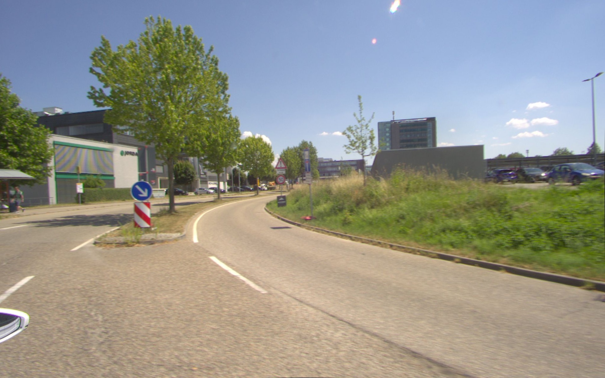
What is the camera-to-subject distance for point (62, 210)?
21761 mm

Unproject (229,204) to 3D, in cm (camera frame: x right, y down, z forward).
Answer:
(-699, 88, 2938)

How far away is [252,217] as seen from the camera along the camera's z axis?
56.5ft

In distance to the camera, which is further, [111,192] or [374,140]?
[111,192]

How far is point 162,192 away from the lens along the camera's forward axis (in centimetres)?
4381

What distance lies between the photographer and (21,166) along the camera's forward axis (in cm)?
2312

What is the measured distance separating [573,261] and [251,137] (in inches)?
1642

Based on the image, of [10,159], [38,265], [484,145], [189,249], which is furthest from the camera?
[10,159]

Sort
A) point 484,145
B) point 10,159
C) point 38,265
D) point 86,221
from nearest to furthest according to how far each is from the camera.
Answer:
1. point 38,265
2. point 86,221
3. point 484,145
4. point 10,159

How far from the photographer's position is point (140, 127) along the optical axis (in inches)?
578

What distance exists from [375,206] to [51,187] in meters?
34.4

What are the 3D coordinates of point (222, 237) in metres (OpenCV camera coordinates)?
(-2.64, 1.33, 10.19)

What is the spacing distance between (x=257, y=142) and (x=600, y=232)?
3943cm

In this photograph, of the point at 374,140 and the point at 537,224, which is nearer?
the point at 537,224

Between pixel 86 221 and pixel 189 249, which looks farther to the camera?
pixel 86 221

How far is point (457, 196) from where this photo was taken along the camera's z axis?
10.3 metres

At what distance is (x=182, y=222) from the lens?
13.1m

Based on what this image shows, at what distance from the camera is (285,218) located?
49.7ft

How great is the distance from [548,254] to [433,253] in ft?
6.56

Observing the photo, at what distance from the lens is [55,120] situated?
6478 centimetres

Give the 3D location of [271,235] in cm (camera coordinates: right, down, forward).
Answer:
(-105, 132, 1033)

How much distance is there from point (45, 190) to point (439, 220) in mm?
37865

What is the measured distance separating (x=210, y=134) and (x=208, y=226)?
18292 mm
